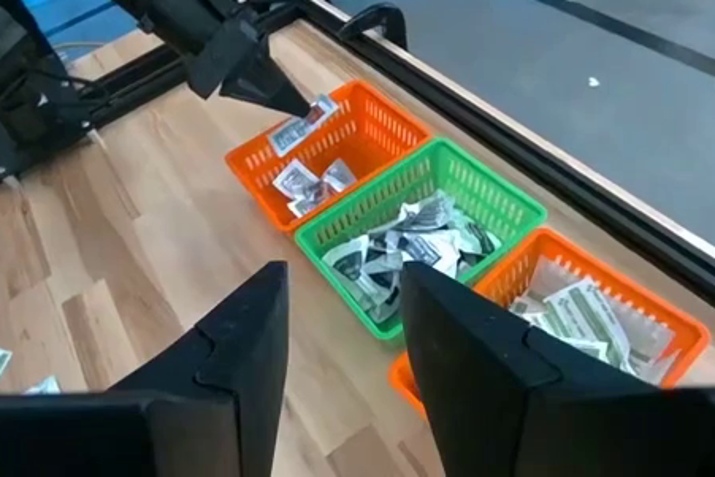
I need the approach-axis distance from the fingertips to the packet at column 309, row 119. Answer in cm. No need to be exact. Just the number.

35

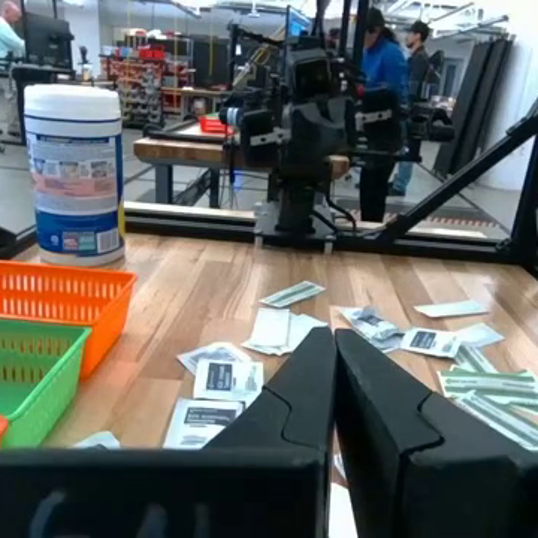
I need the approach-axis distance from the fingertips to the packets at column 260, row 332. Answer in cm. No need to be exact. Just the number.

35

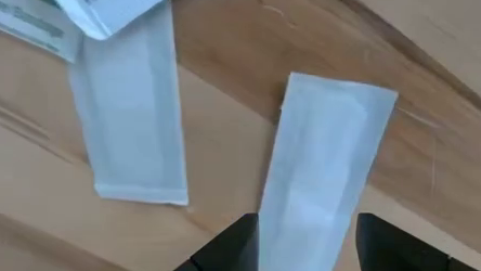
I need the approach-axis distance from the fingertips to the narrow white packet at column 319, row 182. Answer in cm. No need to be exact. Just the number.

3

